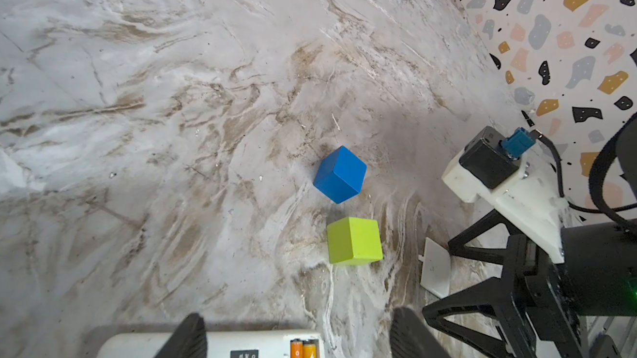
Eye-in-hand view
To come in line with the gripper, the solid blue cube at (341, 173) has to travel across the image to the left.
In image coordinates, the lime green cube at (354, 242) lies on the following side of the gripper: right.
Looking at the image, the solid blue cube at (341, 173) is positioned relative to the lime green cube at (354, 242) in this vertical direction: up.
